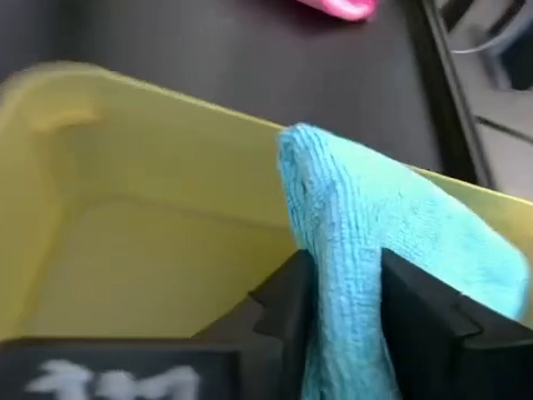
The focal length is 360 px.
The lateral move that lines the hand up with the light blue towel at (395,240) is 1.6 cm to the right.
